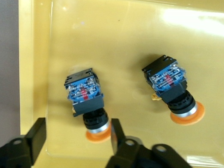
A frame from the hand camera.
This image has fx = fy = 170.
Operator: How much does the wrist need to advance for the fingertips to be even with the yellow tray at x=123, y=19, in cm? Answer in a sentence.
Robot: Along the gripper's pointing direction, the yellow tray at x=123, y=19 lies ahead of the fingertips by 3.2 cm.
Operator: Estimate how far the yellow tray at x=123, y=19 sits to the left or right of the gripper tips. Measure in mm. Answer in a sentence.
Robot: The lateral shift required before the jaws line up with the yellow tray at x=123, y=19 is 48 mm to the right.
